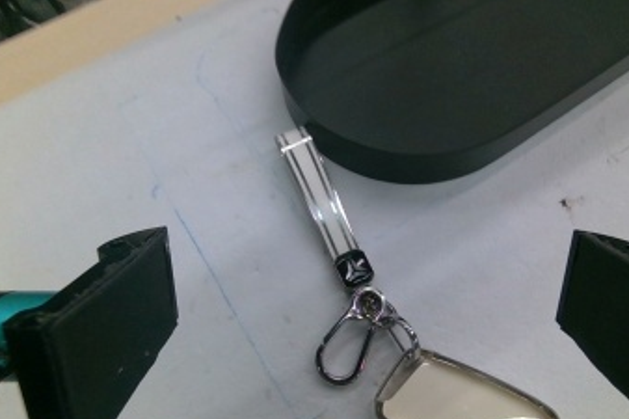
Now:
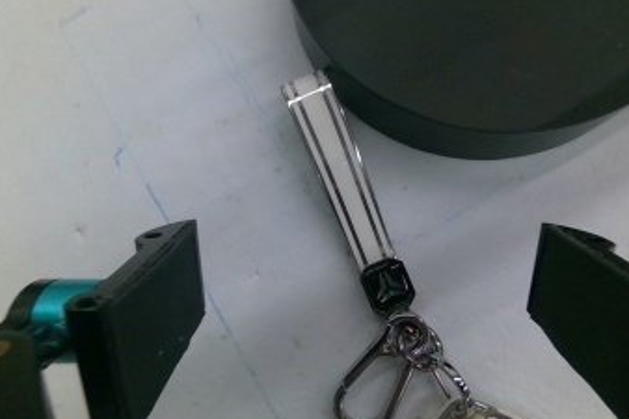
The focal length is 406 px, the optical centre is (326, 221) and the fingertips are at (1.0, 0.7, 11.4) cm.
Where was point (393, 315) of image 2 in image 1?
[358, 290]
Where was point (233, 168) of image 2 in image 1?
[239, 196]
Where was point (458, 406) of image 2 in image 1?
[409, 355]
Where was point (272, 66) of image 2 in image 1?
[269, 128]
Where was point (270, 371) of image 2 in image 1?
[266, 342]
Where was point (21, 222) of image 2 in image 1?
[76, 241]
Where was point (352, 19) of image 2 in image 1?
[325, 97]
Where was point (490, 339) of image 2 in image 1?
[434, 309]
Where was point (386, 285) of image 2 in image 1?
[352, 269]
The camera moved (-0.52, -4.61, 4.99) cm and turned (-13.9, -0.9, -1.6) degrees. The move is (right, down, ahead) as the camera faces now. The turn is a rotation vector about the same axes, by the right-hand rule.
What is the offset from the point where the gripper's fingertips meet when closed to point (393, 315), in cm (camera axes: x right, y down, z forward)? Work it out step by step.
Same point in image 1: (358, 290)
Lens distortion: small
Corrected for the turn = (358, 290) rotated by (13.9, 0.9, 1.6) degrees = (363, 192)
Disparity in y = 192 - 315 = -123 px
Pixels from centre = 192 - 221 = -29 px
Depth = (focal length * move down - pixels from centre * move ahead) / disparity = (406 * (-4.61) - (-29) * 4.99) / (-123) = (-1871.66 - (-144.71)) / (-123) = -1726.95 / (-123) = 14.0 cm
Right of the camera = (x - centre x) * depth / focal length = (393 - 326) * 14.0 / 406 = 2.3 cm
Down from the camera = (y - centre y) * depth / focal length = (315 - 221) * 14.0 / 406 = 3.2 cm
Offset = (right, down, depth) - fingertips = (2.3, 3.2, 14.0) - (1.0, 0.7, 11.4) = (1.3, 2.5, 2.6) cm
Would the fingertips close on that exact spot? no
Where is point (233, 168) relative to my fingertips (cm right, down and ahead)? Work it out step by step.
Same point in image 1: (239, 196)
Lens distortion: small
Corrected for the turn = (239, 196) rotated by (13.9, 0.9, 1.6) degrees = (244, 91)
Disparity in y = 91 - 168 = -77 px
Pixels from centre = 91 - 221 = -130 px
Depth = (focal length * move down - pixels from centre * move ahead) / disparity = (406 * (-4.61) - (-130) * 4.99) / (-77) = (-1871.66 - (-648.7)) / (-77) = -1222.96 / (-77) = 15.9 cm
Right of the camera = (x - centre x) * depth / focal length = (233 - 326) * 15.9 / 406 = -3.6 cm
Down from the camera = (y - centre y) * depth / focal length = (168 - 221) * 15.9 / 406 = -2.1 cm
Offset = (right, down, depth) - fingertips = (-3.6, -2.1, 15.9) - (1.0, 0.7, 11.4) = (-4.6, -2.8, 4.5) cm
Would the fingertips close on that exact spot? no
